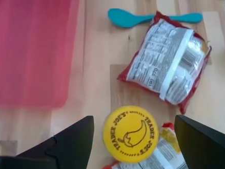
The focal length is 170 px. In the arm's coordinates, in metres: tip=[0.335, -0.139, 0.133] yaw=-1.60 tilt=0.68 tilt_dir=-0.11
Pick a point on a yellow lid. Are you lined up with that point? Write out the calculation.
Yellow lid: pixel (131, 134)
Going straight down, the gripper lands at: (132, 128)
Error right in the image ≈ -0.001 m
Error up in the image ≈ -0.004 m
Image right, in the arm's axes = (cos(yaw), sin(yaw)) = (cos(-1.60), sin(-1.60)) = (-0.029, -1.000)
Image up, in the arm's axes = (-sin(yaw), cos(yaw)) = (1.000, -0.029)
Move = error right × image right + error up × image up = -0.001 × (-0.029, -1.000) + (-0.004) × (1.000, -0.029) = (-0.004, 0.001) m
Target = tip + move = (0.335, -0.139) + (-0.004, 0.001) = (0.331, -0.138) m
Distance to move = √((-0.004)² + 0.001²) = 0.004 m
Lined up (within 0.02 m)? 0.004 < 0.02, so yes
